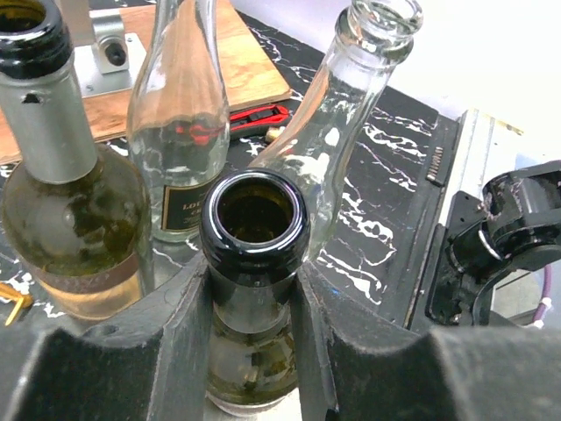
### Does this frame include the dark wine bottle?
yep

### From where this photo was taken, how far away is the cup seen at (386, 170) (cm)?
cup not found

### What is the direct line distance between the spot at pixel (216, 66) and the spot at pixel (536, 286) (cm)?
46.9

